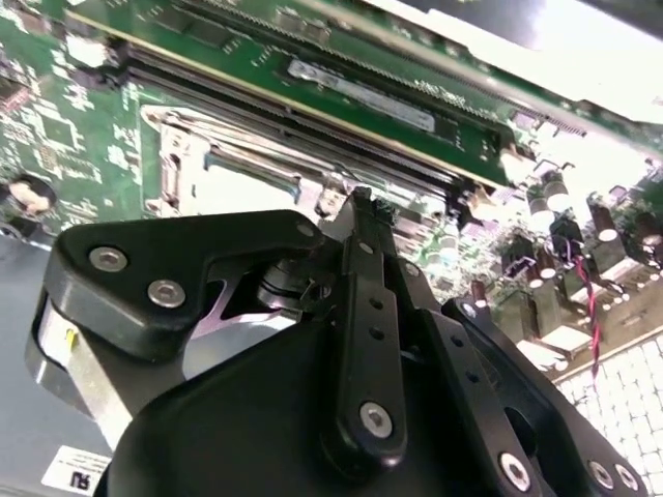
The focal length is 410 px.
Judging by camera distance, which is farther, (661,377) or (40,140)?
(40,140)

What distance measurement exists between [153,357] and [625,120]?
8.9 cm

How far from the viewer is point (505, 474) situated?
62mm

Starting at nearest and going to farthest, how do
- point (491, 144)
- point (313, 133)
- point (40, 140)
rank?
point (491, 144) → point (313, 133) → point (40, 140)

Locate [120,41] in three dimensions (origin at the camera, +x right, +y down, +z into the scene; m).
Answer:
(-0.071, -0.069, 0.138)

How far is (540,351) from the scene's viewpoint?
18.7 centimetres

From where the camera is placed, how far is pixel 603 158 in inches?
5.69

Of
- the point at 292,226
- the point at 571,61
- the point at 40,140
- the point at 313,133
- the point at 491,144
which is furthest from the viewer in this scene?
the point at 40,140

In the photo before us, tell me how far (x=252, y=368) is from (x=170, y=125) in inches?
5.04

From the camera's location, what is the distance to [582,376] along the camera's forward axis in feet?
0.585

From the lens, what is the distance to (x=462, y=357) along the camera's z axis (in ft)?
0.284

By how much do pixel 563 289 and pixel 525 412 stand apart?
108mm

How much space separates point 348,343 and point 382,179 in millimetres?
104

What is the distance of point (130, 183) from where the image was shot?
20.1 cm

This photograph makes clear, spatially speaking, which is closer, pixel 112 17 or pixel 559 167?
pixel 112 17

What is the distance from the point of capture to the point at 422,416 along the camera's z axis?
7.7cm

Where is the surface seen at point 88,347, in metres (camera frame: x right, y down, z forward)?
(-0.040, 0.017, 0.068)

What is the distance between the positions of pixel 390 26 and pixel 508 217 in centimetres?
13.0

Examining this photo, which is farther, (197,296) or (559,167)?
(559,167)

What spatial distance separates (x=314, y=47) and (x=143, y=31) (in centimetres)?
5.2

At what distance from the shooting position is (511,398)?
98 millimetres

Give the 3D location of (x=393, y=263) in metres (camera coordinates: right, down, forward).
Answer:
(0.019, 0.005, 0.127)

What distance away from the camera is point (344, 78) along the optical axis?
0.426ft
